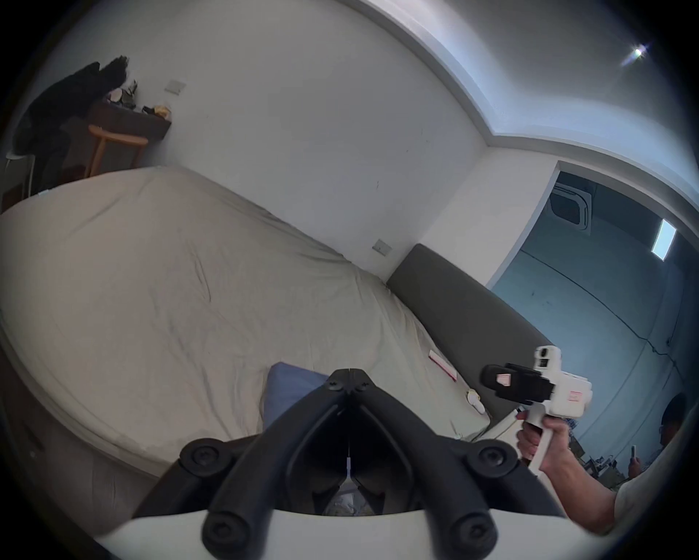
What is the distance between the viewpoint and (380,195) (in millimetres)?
1560

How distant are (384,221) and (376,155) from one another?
1.823ft

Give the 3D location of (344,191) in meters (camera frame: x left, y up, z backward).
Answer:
(0.041, 0.666, -1.463)

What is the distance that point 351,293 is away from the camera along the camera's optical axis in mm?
1077

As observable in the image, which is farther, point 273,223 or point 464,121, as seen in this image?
point 464,121

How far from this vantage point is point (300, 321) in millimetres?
580

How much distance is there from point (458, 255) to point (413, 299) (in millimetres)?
505

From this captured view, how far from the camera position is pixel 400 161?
1.456 meters

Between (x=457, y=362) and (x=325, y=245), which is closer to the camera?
(x=457, y=362)

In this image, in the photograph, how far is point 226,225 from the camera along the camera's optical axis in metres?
0.765

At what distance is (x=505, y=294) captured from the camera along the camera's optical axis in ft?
14.810

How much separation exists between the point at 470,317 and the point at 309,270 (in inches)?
39.14

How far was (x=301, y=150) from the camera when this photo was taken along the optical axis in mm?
1225

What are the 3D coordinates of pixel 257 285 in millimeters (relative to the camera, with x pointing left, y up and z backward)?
(278, -15, -583)

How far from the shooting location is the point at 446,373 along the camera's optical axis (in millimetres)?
946

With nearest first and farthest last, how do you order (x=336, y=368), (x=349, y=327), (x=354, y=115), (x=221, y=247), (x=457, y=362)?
(x=336, y=368), (x=221, y=247), (x=349, y=327), (x=457, y=362), (x=354, y=115)

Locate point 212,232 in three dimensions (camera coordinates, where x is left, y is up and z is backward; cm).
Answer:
(50.3, 17.8, -64.1)

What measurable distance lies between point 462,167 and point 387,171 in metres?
0.841

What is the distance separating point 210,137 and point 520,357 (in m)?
2.293

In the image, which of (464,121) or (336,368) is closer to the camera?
(336,368)

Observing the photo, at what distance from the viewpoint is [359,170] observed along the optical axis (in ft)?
4.634

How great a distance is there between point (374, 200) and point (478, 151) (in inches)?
51.14

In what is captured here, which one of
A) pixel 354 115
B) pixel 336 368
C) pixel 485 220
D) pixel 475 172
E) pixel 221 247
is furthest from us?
pixel 475 172
